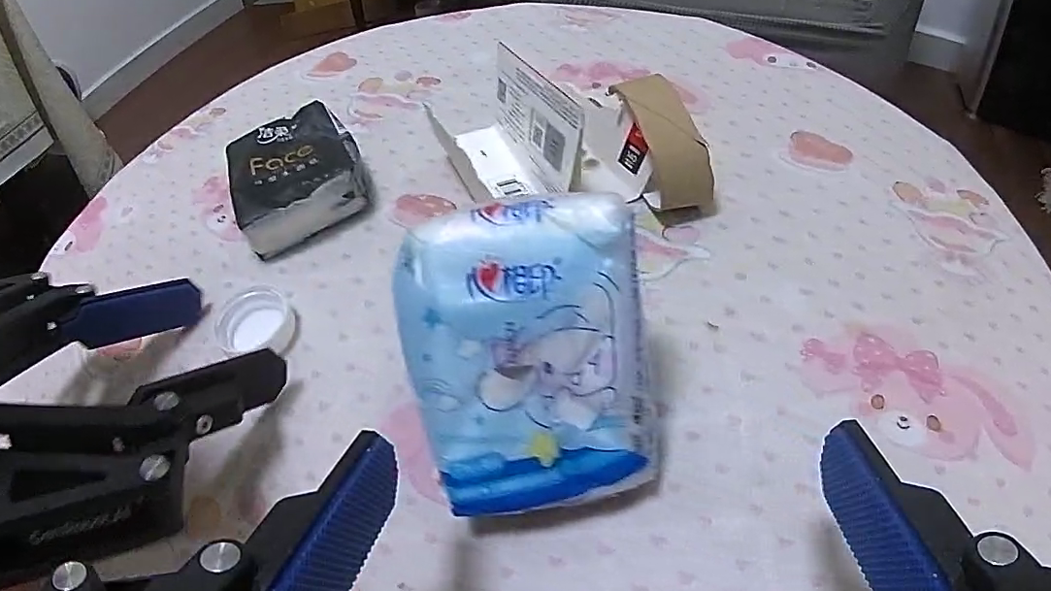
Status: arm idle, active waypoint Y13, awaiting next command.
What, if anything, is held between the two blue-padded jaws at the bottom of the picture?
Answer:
The jaws are open and are not holding anything.
Teleop here, how wide is the blue tissue pack at pixel (529, 356) so I can set the jaws?
Answer:
57 mm
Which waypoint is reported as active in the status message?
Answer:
Waypoint Y13
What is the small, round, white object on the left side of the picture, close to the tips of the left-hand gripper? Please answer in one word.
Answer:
Cap
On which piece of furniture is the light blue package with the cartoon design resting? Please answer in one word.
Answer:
Table
